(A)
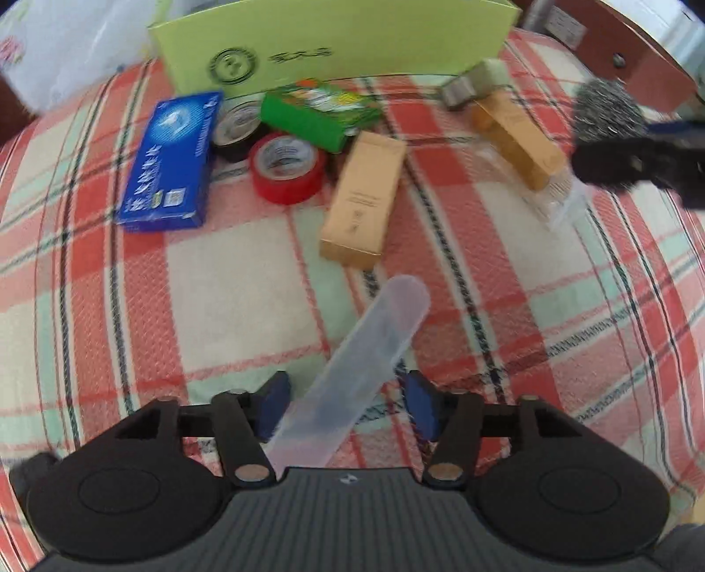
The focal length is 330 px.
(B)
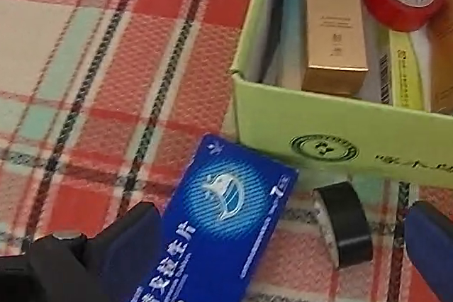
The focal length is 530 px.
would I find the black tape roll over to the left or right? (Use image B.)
right

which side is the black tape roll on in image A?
left

